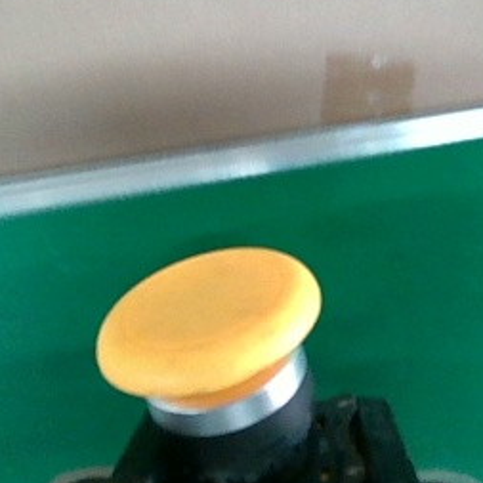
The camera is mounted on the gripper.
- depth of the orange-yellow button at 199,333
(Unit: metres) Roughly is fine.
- Close to 0.13 m.
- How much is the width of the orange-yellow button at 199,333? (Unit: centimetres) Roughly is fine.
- 4 cm or so.
